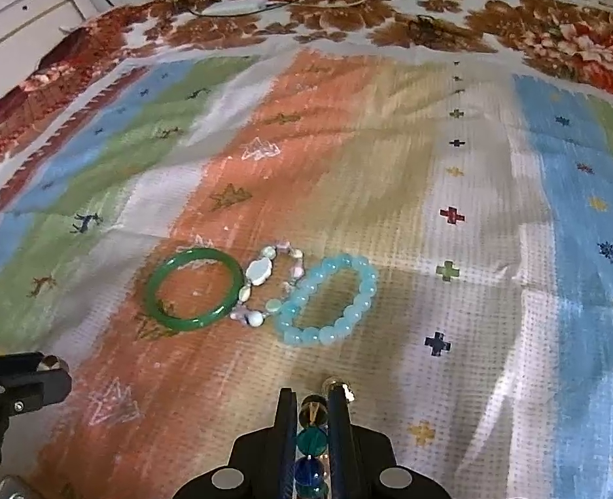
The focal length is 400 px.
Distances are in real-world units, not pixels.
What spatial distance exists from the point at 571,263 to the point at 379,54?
16.84 inches

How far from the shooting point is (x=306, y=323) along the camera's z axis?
0.256 m

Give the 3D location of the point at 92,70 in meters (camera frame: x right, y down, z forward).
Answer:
(-0.446, -0.392, 0.704)

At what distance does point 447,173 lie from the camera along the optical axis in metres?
0.340

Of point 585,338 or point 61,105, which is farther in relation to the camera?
point 61,105

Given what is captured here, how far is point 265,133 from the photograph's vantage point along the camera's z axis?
421 mm

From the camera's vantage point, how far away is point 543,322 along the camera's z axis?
0.230 m

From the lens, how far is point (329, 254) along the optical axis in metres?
0.291

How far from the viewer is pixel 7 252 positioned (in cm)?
35.3

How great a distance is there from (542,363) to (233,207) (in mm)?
269

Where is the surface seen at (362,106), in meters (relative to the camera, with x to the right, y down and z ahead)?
(0.063, -0.166, 0.441)

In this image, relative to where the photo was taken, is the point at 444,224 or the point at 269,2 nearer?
the point at 444,224

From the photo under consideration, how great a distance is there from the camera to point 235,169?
1.253 feet

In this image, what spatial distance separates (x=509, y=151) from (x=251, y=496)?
388mm

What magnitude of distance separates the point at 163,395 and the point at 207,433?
0.042 meters

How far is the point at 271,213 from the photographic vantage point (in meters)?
0.332

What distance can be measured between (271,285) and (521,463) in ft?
0.653

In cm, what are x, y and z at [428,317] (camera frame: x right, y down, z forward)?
(7.8, 4.2, 24.5)

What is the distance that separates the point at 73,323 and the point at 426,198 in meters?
0.301

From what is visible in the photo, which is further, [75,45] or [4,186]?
[75,45]

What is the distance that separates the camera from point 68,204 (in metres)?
0.388

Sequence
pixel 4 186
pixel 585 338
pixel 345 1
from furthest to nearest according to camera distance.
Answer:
pixel 345 1 > pixel 4 186 > pixel 585 338

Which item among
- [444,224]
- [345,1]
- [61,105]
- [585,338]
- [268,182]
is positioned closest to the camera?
[585,338]
